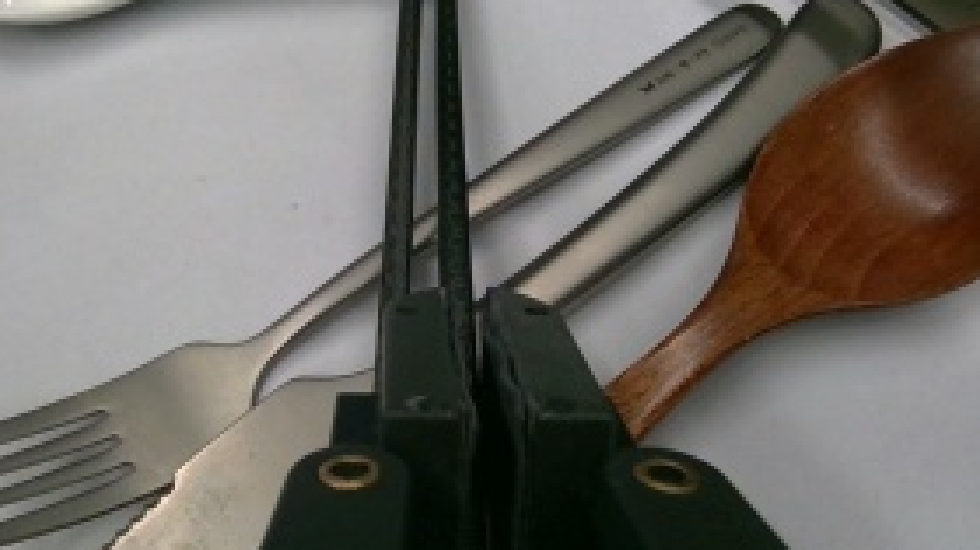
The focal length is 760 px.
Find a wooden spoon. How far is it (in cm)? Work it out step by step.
Pixel: (915, 162)
Edges: (791, 116), (885, 304)
Span in pixels = √((885 − 791)² + (304 − 116)²) = 210 px
Actual span ≈ 3.7 cm
Depth = focal length × actual span ÷ span in pixels = 760 × 3.7 ÷ 210 = 13.4 cm
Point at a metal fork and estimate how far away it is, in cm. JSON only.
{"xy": [117, 436], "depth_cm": 13.1}
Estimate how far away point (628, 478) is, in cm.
6.7
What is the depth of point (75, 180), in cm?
16.4
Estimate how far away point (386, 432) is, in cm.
7.2
